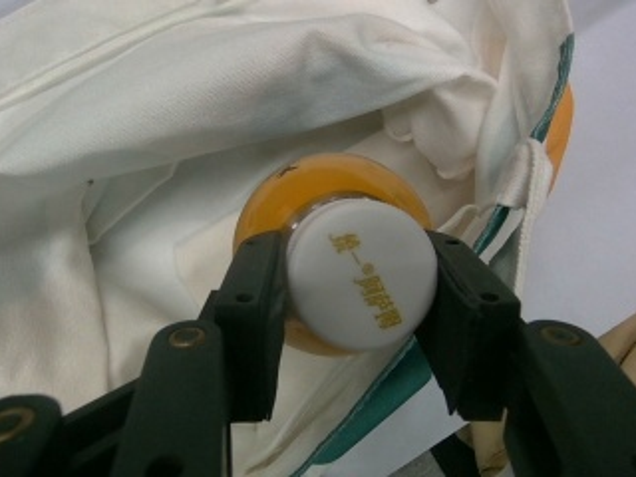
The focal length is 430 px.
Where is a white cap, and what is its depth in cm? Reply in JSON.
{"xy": [362, 259], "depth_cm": 8.9}
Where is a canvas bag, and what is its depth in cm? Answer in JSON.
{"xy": [92, 128], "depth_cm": 14.8}
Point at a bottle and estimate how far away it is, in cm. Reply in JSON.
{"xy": [346, 213], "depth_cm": 8.9}
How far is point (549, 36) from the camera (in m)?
0.152
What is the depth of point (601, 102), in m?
0.255
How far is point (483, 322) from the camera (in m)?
0.074
